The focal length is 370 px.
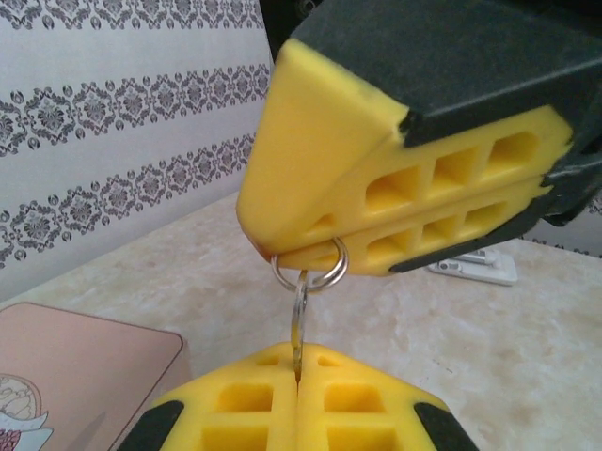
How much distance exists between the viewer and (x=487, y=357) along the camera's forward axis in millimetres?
369

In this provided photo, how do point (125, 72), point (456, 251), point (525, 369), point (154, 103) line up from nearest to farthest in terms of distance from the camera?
point (456, 251) < point (525, 369) < point (125, 72) < point (154, 103)

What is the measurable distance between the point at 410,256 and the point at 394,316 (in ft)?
1.180

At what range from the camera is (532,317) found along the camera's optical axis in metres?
0.420

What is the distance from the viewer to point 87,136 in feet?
1.688

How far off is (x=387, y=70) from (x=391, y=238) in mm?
40

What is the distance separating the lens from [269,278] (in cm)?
49.5

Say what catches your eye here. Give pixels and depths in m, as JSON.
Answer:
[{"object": "pink rectangular tin", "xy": [85, 366], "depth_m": 0.259}, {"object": "thin greyish metal key", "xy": [299, 315], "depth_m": 0.080}]

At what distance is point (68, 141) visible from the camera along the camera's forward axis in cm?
49.5

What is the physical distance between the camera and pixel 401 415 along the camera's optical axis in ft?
0.198

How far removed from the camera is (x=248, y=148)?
0.791 metres

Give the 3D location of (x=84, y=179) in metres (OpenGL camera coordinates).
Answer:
(-0.301, 0.070, -0.525)

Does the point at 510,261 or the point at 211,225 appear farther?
the point at 211,225

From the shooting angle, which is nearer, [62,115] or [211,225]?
[62,115]

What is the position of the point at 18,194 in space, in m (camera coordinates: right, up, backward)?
(-0.349, 0.044, -0.462)

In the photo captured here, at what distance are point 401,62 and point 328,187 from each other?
0.025 meters

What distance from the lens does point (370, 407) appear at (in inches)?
2.88

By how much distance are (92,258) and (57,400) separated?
368mm
